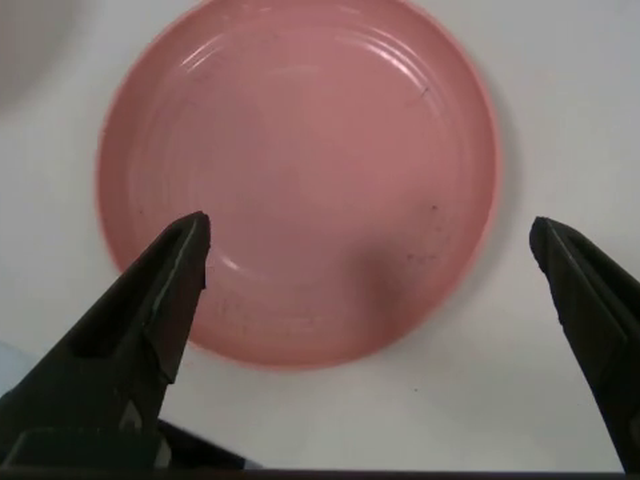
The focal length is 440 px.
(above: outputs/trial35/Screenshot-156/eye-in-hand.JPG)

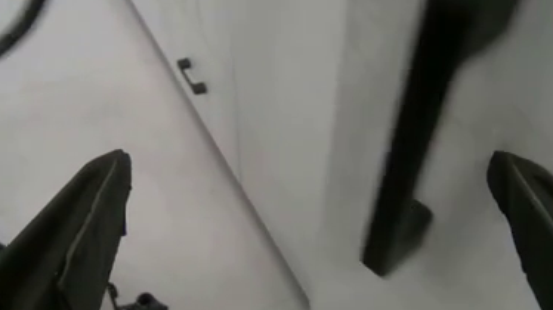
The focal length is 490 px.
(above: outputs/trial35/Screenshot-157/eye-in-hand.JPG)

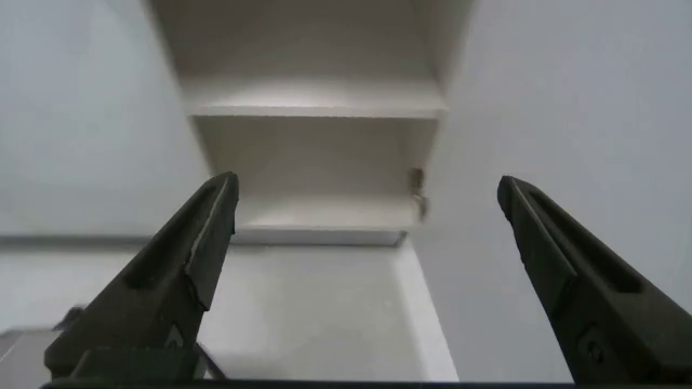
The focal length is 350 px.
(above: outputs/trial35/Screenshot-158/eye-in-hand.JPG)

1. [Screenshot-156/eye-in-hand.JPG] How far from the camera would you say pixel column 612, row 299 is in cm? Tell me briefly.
Looks like 9.0 cm.
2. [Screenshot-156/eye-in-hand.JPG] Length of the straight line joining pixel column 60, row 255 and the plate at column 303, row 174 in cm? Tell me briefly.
13.7 cm or so.
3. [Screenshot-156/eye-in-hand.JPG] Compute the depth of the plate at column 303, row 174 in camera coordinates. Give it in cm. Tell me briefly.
Looks like 23.7 cm.
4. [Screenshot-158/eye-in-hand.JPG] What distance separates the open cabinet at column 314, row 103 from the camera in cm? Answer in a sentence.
It's roughly 54.4 cm from the lens.
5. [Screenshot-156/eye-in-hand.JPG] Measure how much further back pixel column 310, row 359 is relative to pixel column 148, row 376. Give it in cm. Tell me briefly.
Close to 12.0 cm.
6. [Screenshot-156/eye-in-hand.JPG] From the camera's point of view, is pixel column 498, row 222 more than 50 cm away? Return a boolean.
false
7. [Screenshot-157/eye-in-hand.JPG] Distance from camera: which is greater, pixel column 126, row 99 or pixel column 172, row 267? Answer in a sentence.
That's pixel column 126, row 99.
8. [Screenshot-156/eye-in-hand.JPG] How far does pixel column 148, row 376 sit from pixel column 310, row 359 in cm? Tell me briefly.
Best guess: 12.7 cm.
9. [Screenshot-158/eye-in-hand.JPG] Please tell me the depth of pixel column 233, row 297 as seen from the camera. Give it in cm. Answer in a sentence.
The camera is 75.5 cm from pixel column 233, row 297.
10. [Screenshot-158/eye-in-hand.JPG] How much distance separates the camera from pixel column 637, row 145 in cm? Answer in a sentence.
I'd estimate 23.3 cm.
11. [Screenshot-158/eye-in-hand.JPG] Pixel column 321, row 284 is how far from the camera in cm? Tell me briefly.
Approximately 77.1 cm.
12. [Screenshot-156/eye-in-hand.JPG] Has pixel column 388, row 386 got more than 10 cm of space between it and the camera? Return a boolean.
true
